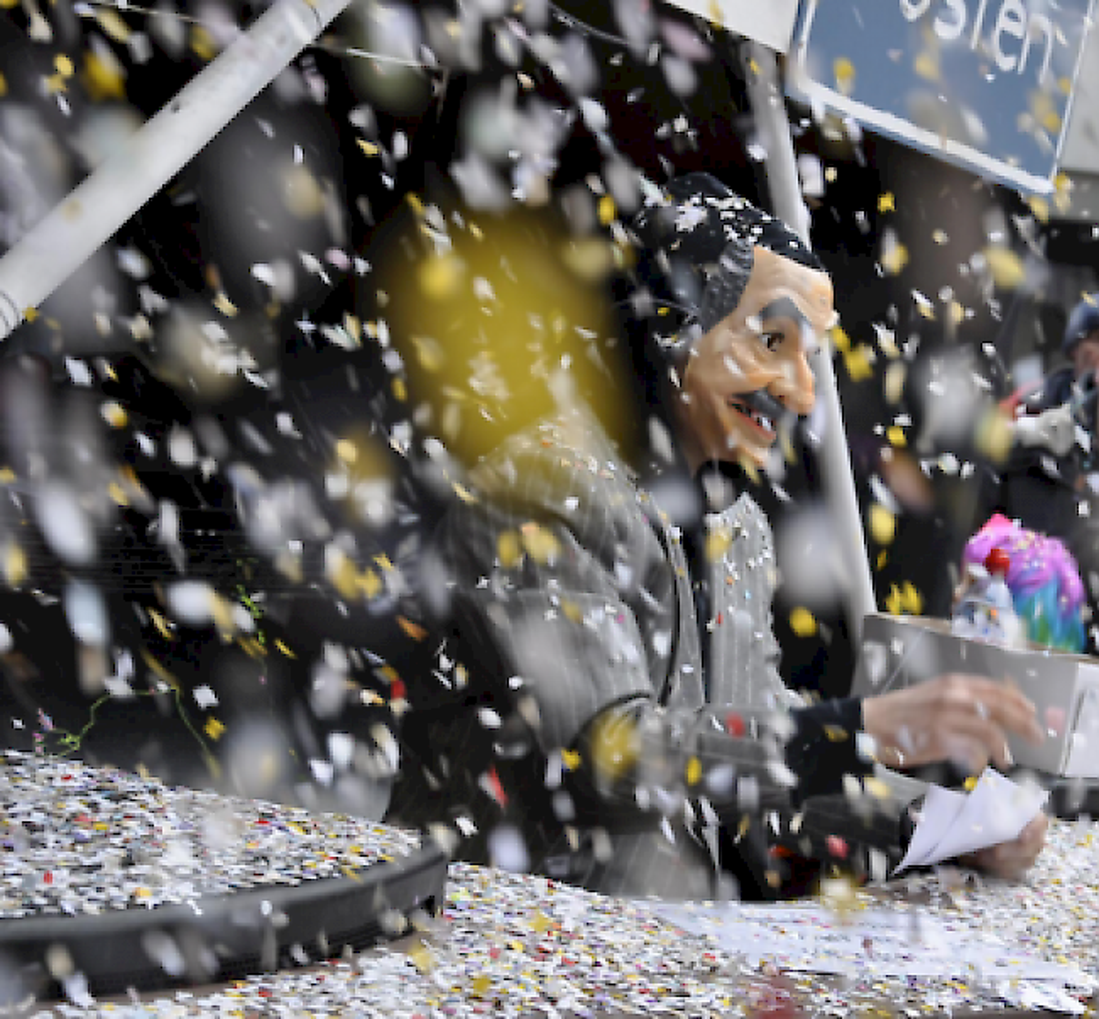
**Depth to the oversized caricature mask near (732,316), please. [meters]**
2.053 meters.

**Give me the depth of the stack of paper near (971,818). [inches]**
72.1 inches.

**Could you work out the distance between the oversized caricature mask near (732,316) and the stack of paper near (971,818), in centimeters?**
57.9 centimeters.

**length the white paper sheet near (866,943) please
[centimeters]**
36.9 centimeters.

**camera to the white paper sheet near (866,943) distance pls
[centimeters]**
162.0 centimeters.

